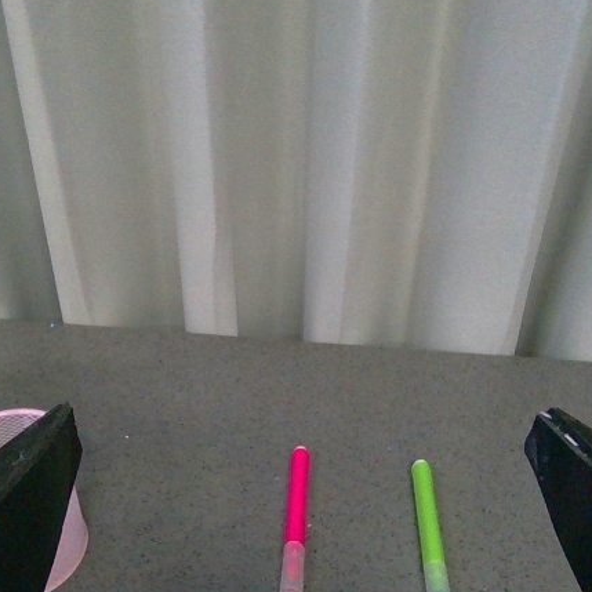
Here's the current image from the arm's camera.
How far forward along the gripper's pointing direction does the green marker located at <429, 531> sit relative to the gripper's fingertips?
0.184 m

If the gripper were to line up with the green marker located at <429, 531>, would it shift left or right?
right

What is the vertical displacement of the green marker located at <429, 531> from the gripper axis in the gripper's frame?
0.275 m down

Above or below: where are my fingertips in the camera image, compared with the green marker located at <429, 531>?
above

